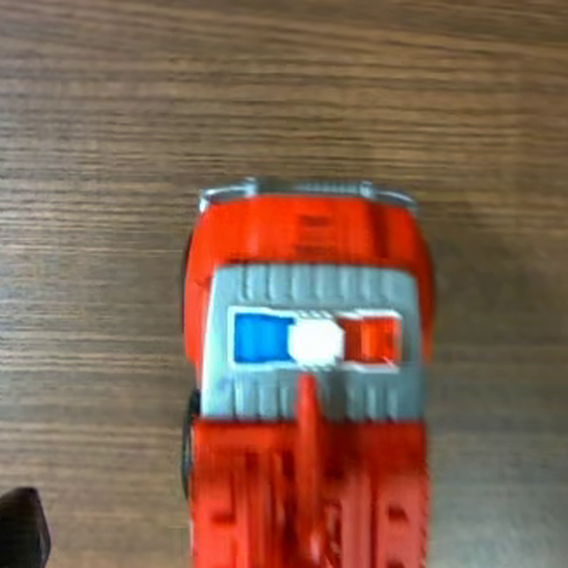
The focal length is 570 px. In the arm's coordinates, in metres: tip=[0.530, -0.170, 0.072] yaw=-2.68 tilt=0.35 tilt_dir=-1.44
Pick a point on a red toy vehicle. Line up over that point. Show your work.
Red toy vehicle: pixel (310, 289)
Going straight down, the gripper lands at: (326, 507)
Offset right in the image ≈ -0.002 m
Offset up in the image ≈ 0.038 m
Image right, in the arm's axes = (cos(yaw), sin(yaw)) = (cos(-2.68), sin(-2.68)) = (-0.895, -0.445)
Image up, in the arm's axes = (-sin(yaw), cos(yaw)) = (0.445, -0.895)
Move = offset right * image right + offset up * image up = -0.002 * (-0.895, -0.445) + 0.038 * (0.445, -0.895) = (0.019, -0.033) m
New position = tip + move = (0.530, -0.170) + (0.019, -0.033) = (0.549, -0.203) m
Distance to move = sqrt(0.019^2 + (-0.033)^2) = 0.038 m
Lined up before moving (within 0.02 m)? 0.038 >= 0.02, so no
